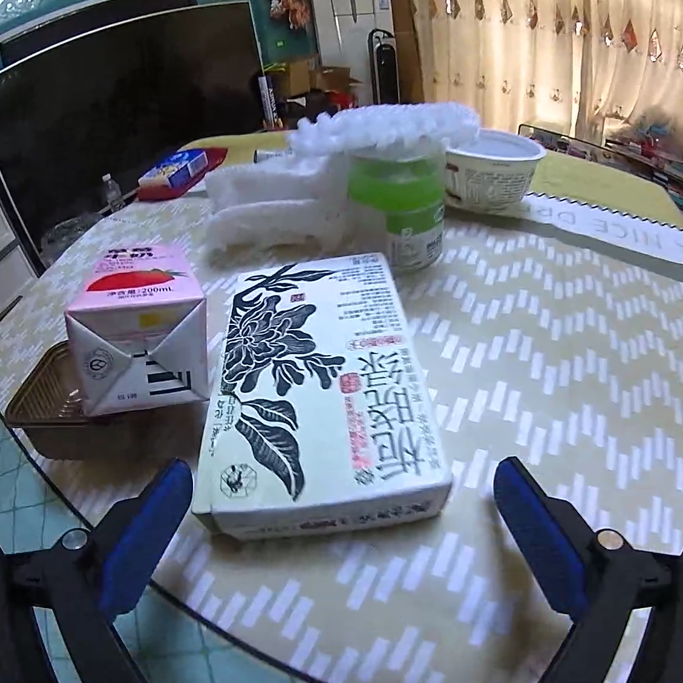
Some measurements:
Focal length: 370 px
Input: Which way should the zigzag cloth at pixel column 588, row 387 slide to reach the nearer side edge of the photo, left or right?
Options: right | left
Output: right
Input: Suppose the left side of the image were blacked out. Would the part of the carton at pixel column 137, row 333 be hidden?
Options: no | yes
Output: yes
